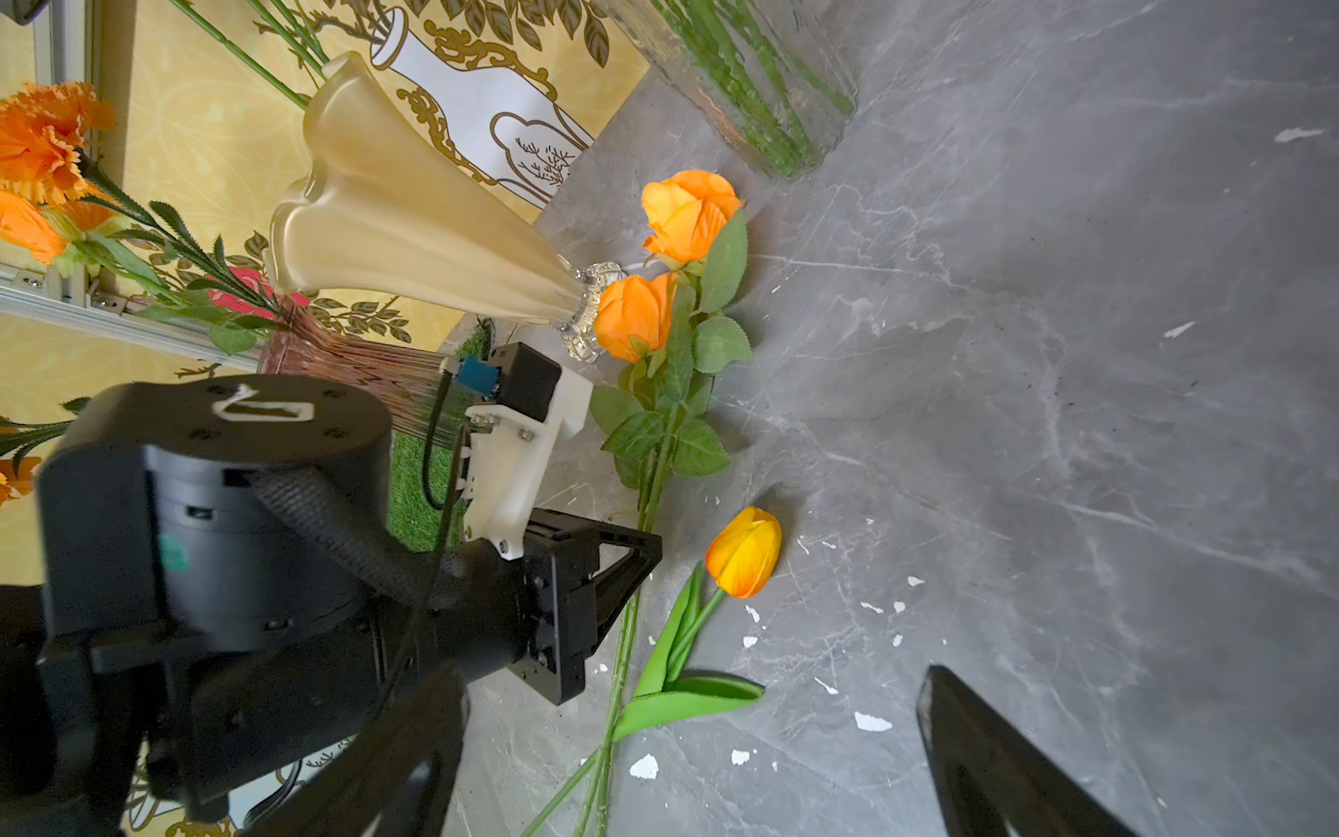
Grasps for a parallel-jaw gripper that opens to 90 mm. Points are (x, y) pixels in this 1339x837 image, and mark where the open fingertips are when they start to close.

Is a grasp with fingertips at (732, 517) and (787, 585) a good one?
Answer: Yes

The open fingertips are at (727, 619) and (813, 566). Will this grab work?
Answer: No

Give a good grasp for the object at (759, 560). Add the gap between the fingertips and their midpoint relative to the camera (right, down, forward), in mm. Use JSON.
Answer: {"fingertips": [[720, 524], [772, 619]], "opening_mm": 58, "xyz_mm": [33, 77, 261]}

